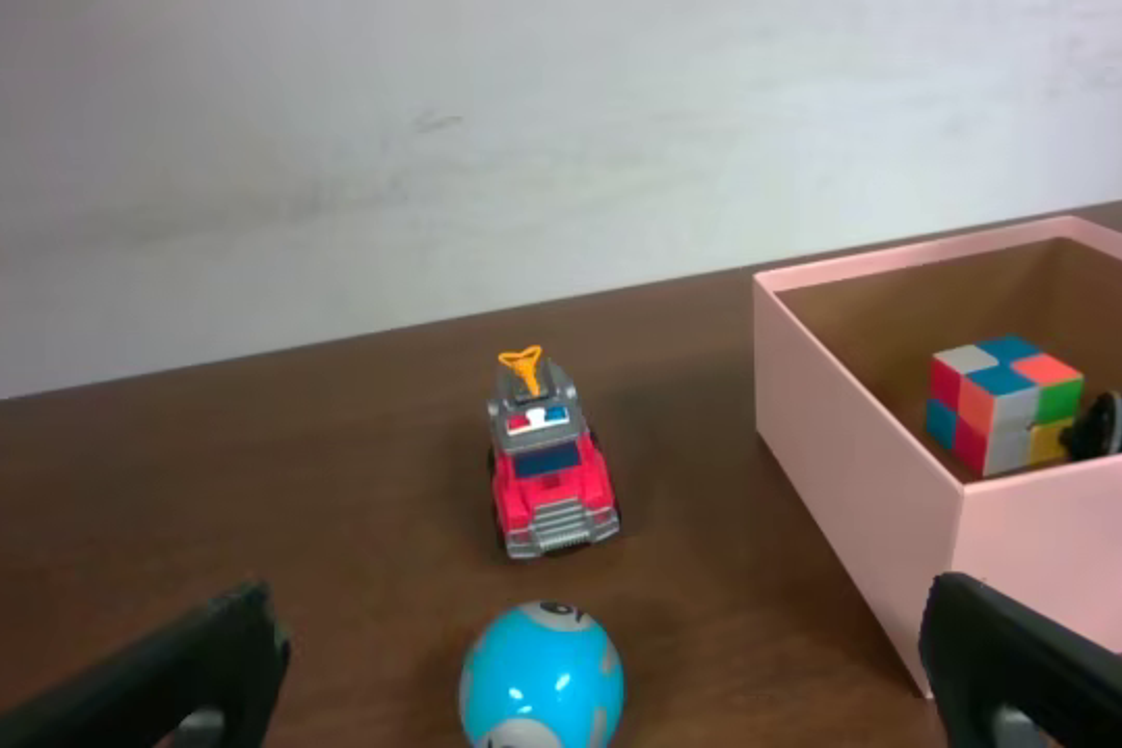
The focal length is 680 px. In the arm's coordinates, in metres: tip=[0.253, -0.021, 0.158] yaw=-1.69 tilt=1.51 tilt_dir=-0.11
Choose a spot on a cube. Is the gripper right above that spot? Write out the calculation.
Cube: at (1006, 391)
Going straight down, the gripper lands: below the picture
Error right in the picture ≈ 0.182 m
Error up in the picture ≈ 0.217 m
Picture right, in the arm's axes = (cos(yaw), sin(yaw)) = (cos(-1.69), sin(-1.69)) = (-0.119, -0.993)
Picture up, in the arm's axes = (-sin(yaw), cos(yaw)) = (0.993, -0.119)
Move = error right × picture right + error up × picture up = 0.182 × (-0.119, -0.993) + 0.217 × (0.993, -0.119) = (0.194, -0.207) m
Target = tip + move = (0.253, -0.021) + (0.194, -0.207) = (0.447, -0.228) m
Distance to move = √(0.194² + (-0.207)²) = 0.284 m
Lined up (within 0.02 m)? 0.284 ≥ 0.02, so no
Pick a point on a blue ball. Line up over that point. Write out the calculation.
Blue ball: at (545, 678)
Going straight down, the gripper lands: below the picture
Error right in the picture ≈ -0.036 m
Error up in the picture ≈ 0.080 m
Picture right, in the arm's axes = (cos(yaw), sin(yaw)) = (cos(-1.69), sin(-1.69)) = (-0.119, -0.993)
Picture up, in the arm's axes = (-sin(yaw), cos(yaw)) = (0.993, -0.119)
Move = error right × picture right + error up × picture up = -0.036 × (-0.119, -0.993) + 0.080 × (0.993, -0.119) = (0.084, 0.026) m
Target = tip + move = (0.253, -0.021) + (0.084, 0.026) = (0.337, 0.005) m
Distance to move = √(0.084² + 0.026²) = 0.088 m
Lined up already (within 0.02 m)? 0.088 ≥ 0.02, so no
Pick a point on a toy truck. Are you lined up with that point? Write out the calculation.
Toy truck: at (557, 512)
Going straight down, the gripper lands: below the picture
Error right in the picture ≈ -0.042 m
Error up in the picture ≈ 0.185 m
Picture right, in the arm's axes = (cos(yaw), sin(yaw)) = (cos(-1.69), sin(-1.69)) = (-0.119, -0.993)
Picture up, in the arm's axes = (-sin(yaw), cos(yaw)) = (0.993, -0.119)
Move = error right × picture right + error up × picture up = -0.042 × (-0.119, -0.993) + 0.185 × (0.993, -0.119) = (0.189, 0.020) m
Target = tip + move = (0.253, -0.021) + (0.189, 0.020) = (0.442, -0.001) m
Distance to move = √(0.189² + 0.020²) = 0.190 m
Lined up (within 0.02 m)? 0.190 ≥ 0.02, so no
